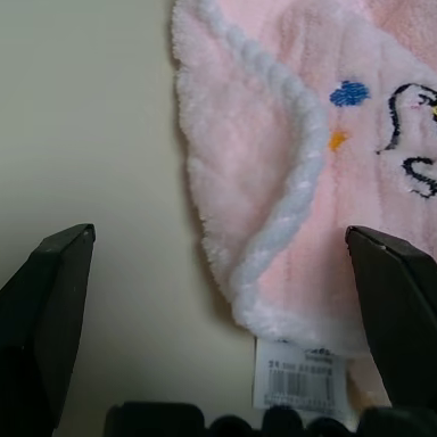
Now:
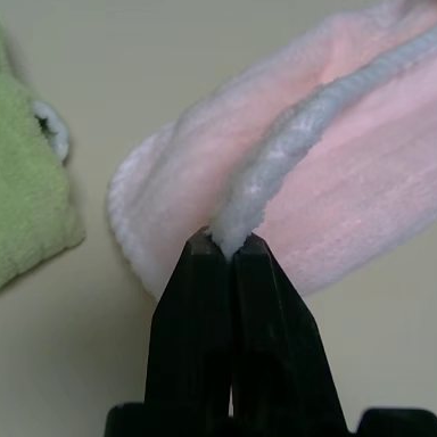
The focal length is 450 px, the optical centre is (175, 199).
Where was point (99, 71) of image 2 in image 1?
out of view
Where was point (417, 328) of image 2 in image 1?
out of view
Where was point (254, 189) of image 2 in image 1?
moved
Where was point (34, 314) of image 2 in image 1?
out of view
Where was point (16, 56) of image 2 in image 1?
out of view
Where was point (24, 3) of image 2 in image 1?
out of view
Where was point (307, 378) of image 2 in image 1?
on the gripper
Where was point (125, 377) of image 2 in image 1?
out of view
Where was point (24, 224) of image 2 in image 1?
out of view
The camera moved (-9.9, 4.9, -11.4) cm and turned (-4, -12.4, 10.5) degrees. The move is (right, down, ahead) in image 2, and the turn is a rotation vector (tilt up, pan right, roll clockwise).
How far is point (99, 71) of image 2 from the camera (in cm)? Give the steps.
Match in image 1: out of view, so can't triangulate
Estimated depth ≈ 26.2 cm
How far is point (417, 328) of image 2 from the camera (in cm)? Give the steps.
Match in image 1: out of view, so can't triangulate
Estimated depth ≈ 19.5 cm
